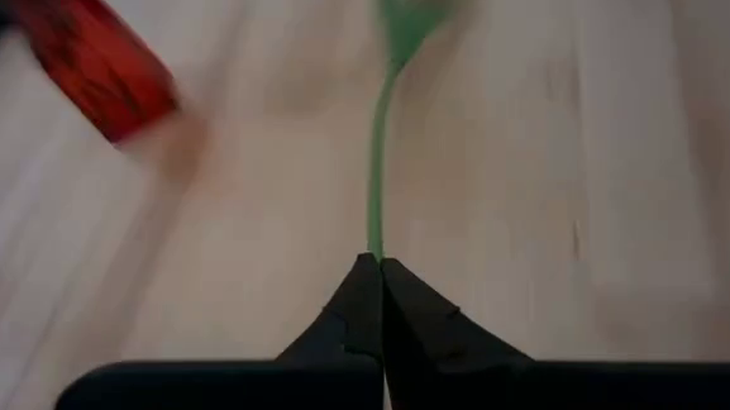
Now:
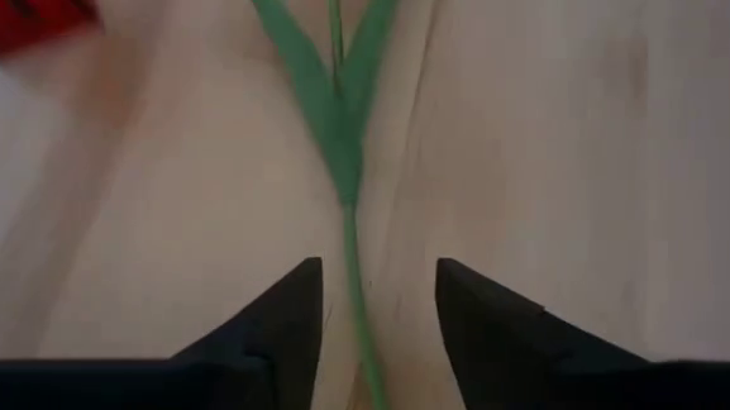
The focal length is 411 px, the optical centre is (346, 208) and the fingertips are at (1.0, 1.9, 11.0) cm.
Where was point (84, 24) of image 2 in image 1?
[169, 112]
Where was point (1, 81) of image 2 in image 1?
[118, 158]
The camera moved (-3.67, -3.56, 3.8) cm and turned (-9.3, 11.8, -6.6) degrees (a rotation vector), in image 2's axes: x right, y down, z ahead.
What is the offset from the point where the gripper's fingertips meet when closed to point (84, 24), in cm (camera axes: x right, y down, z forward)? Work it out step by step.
Match in image 1: (169, 112)
Lens distortion: small
With the camera's turn undone = (169, 112) rotated by (9.3, -11.8, 6.6) degrees = (61, -9)
Disparity in y = -9 - 24 = -33 px
Pixels from centre = -9 - 208 = -217 px
Depth = (focal length * move down - pixels from centre * move ahead) / disparity = (411 * (-3.56) - (-217) * 3.8) / (-33) = (-1463.16 - (-824.6)) / (-33) = -638.56 / (-33) = 19.4 cm
Right of the camera: about -12.6 cm
Down from the camera: about -8.8 cm
Offset = (right, down, depth) - fingertips = (-12.6, -8.8, 19.4) - (1.0, 1.9, 11.0) = (-13.6, -10.7, 8.4) cm
Between the fingers? no
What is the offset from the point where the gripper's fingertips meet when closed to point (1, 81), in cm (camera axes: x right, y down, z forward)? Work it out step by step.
Match in image 1: (118, 158)
Lens distortion: small
With the camera's turn undone = (118, 158) rotated by (9.3, -11.8, 6.6) degrees = (-9, 37)
Disparity in y = 37 - 81 = -44 px
Pixels from centre = 37 - 208 = -171 px
Depth = (focal length * move down - pixels from centre * move ahead) / disparity = (411 * (-3.56) - (-171) * 3.8) / (-44) = (-1463.16 - (-649.8)) / (-44) = -813.36 / (-44) = 18.5 cm
Right of the camera: about -15.8 cm
Down from the camera: about -5.8 cm
Offset = (right, down, depth) - fingertips = (-15.8, -5.8, 18.5) - (1.0, 1.9, 11.0) = (-16.8, -7.7, 7.5) cm
Between the fingers? no
